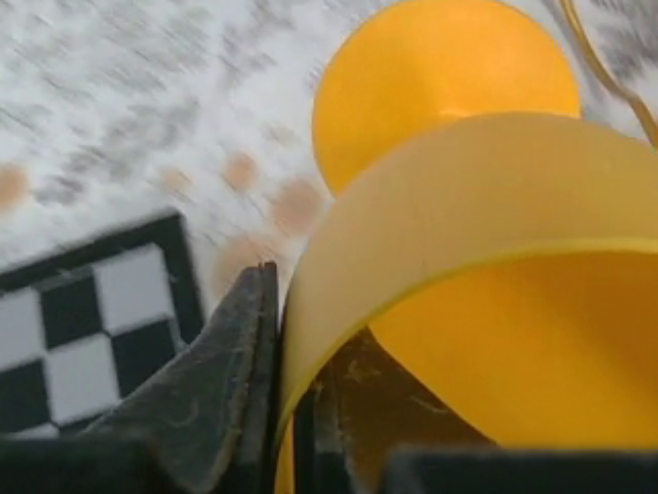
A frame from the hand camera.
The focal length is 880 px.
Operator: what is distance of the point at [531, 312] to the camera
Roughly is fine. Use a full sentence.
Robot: The point at [531, 312] appears at a camera distance of 0.17 m.
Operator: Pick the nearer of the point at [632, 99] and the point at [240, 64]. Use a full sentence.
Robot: Of the point at [632, 99] and the point at [240, 64], the one in front from the camera's view is the point at [632, 99].
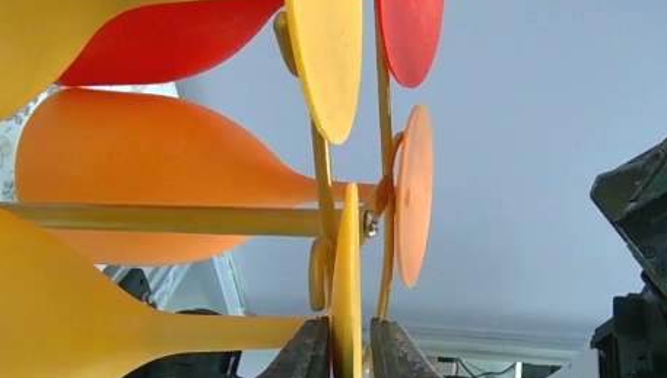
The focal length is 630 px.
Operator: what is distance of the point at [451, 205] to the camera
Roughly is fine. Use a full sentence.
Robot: The point at [451, 205] appears at a camera distance of 0.80 m.
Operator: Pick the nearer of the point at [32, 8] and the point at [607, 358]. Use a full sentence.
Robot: Of the point at [32, 8] and the point at [607, 358], the one in front from the camera's view is the point at [32, 8].
